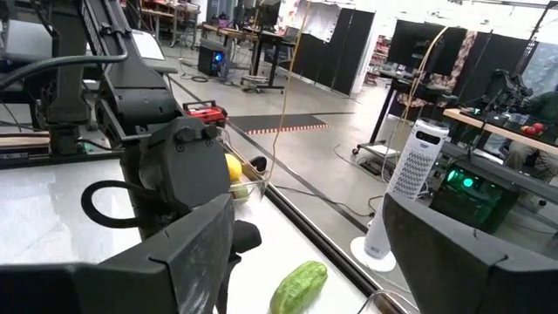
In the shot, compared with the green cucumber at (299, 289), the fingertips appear higher.
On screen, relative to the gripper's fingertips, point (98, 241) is lower.
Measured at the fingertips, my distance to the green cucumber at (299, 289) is 0.351 m.
